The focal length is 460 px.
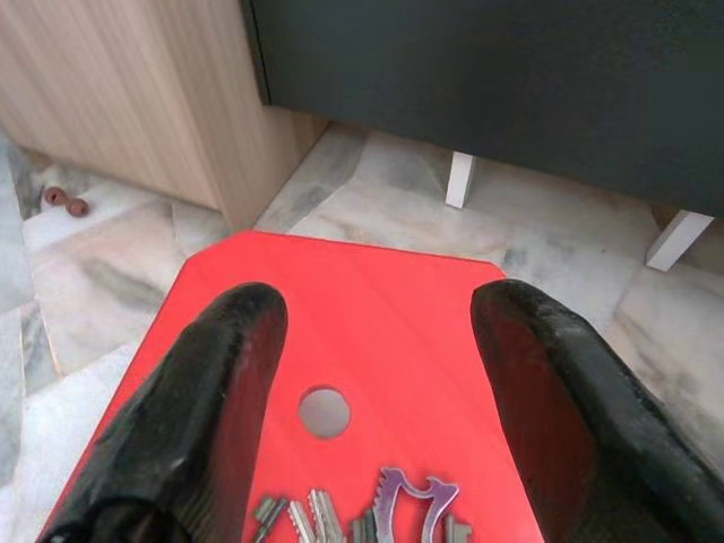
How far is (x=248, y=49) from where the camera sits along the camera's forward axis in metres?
0.748

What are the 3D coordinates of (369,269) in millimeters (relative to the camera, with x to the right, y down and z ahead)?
(6, 2, 326)

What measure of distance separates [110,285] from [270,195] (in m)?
0.358

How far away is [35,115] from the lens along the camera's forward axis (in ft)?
2.820

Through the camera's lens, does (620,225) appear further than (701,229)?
Yes

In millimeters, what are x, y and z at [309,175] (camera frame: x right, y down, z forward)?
(-117, -205, 1029)

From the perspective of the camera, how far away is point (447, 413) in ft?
0.861

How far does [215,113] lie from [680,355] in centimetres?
86.9

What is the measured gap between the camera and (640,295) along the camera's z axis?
0.834m

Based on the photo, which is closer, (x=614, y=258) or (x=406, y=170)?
(x=614, y=258)

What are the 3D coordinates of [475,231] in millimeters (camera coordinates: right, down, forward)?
(232, -71, 923)

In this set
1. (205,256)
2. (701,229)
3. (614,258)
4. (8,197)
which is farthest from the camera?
(8,197)

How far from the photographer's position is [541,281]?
0.851 metres

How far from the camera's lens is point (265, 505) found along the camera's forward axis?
23.5 centimetres

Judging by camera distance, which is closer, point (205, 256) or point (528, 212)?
point (205, 256)

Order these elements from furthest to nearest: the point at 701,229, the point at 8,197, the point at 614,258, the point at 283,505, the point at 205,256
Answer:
1. the point at 8,197
2. the point at 614,258
3. the point at 701,229
4. the point at 205,256
5. the point at 283,505

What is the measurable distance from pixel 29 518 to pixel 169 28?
0.700 m

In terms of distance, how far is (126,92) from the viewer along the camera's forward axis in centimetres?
69.3

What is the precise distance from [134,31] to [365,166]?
0.553m

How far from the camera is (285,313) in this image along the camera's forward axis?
0.105 metres

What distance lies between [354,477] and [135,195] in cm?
95.3

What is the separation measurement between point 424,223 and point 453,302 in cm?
64.4

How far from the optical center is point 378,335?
294 millimetres
